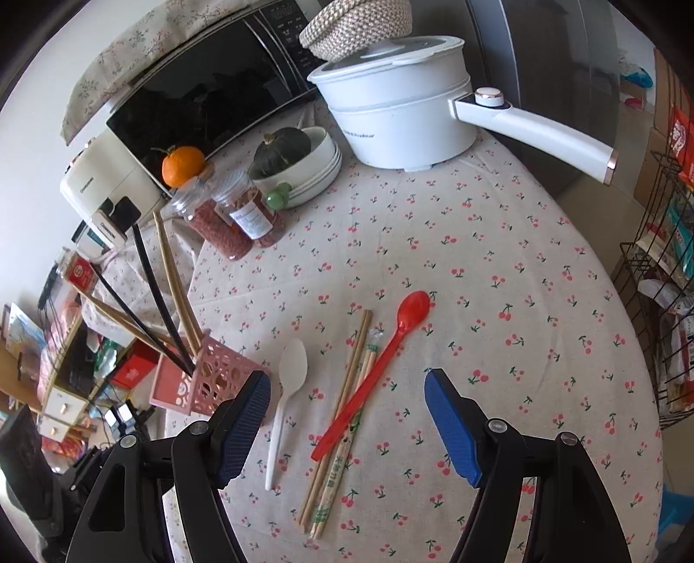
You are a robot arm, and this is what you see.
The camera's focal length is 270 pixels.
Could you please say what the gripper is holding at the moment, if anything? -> Nothing; its jaws are open
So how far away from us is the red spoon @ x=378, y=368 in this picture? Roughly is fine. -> 24 cm
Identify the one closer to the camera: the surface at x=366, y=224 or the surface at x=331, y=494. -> the surface at x=331, y=494
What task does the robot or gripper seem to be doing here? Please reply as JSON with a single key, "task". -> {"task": "picking up utensils from the table, perhaps to put them in the holder"}
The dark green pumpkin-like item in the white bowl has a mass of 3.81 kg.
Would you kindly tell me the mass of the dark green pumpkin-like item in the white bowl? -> 3.81 kg
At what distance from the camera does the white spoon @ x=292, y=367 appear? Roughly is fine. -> 27 cm
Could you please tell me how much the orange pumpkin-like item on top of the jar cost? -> I'm afraid I can't tell its price from the photo.
